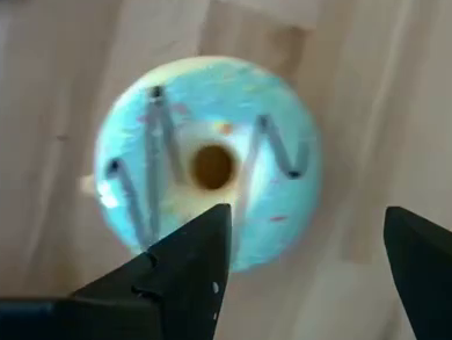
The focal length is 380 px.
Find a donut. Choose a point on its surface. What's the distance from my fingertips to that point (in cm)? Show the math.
Where the fingertips would meet: at (316, 226), depth ≈ 11.0 cm
Donut: at (208, 140), depth ≈ 13.8 cm
Forward = object depth - fingertip depth = 13.8 - 11.0 = 2.8 cm
Right of the fingertips ≈ -3.7 cm
Down from the fingertips ≈ -2.6 cm
Total distance = √(forward² + right² + down²) = √(2.8² + (-3.7)² + (-2.6)²) = 5.3 cm
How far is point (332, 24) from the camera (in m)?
0.172
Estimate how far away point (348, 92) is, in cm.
17.8
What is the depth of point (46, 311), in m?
0.036
